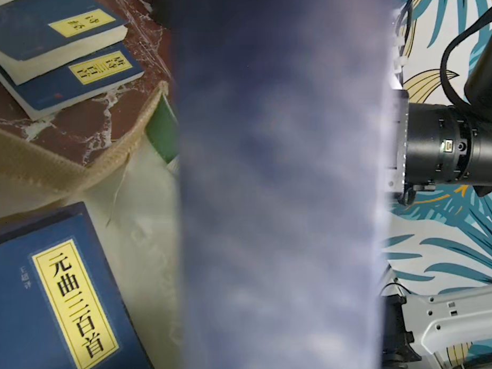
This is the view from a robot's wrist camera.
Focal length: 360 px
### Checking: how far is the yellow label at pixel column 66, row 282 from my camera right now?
Depth: 28.2 centimetres.

